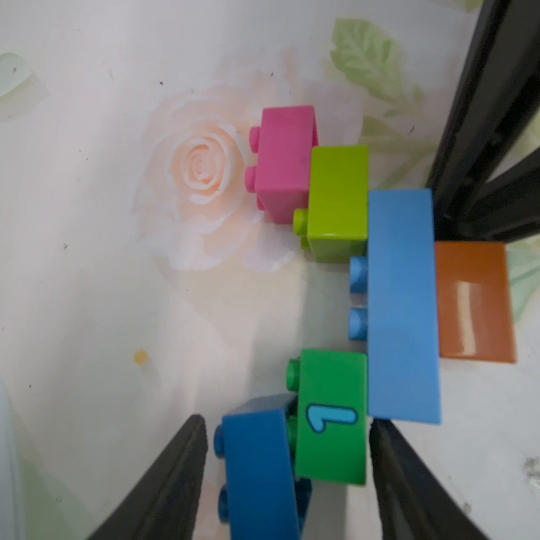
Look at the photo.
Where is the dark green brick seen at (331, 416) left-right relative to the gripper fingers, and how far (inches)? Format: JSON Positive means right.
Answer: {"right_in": 0.4}
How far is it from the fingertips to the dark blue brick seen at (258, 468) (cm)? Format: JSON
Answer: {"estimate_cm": 1.3}
